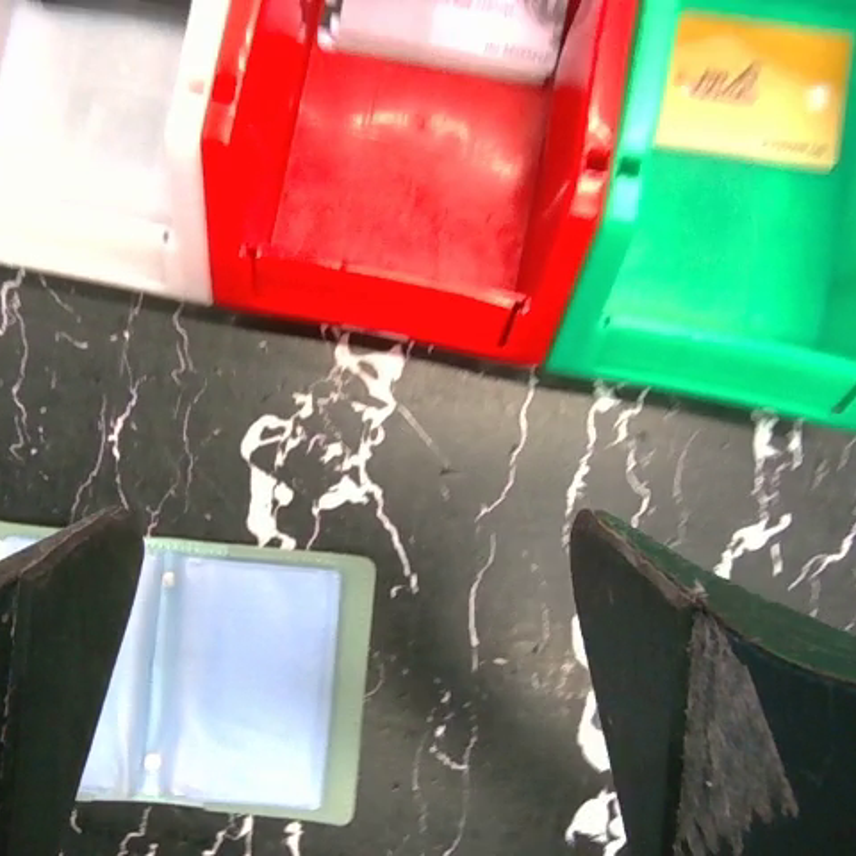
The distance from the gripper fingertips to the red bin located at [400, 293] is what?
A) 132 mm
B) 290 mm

A

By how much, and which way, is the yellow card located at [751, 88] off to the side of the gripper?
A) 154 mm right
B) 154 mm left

A

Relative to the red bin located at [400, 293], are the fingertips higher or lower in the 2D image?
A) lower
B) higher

A

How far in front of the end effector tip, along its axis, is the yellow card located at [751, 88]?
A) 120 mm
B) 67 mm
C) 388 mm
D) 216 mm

D

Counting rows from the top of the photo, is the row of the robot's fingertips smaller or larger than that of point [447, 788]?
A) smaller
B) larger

A

